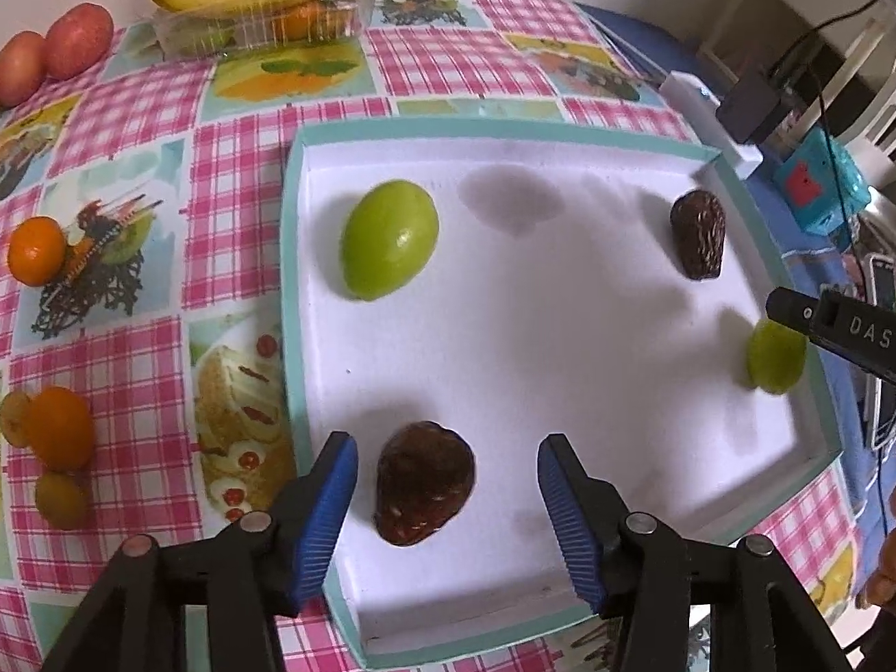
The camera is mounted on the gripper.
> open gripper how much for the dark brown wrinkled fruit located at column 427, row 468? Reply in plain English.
Probably around 33 mm.
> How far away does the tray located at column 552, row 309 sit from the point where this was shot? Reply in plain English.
About 195 mm from the camera.
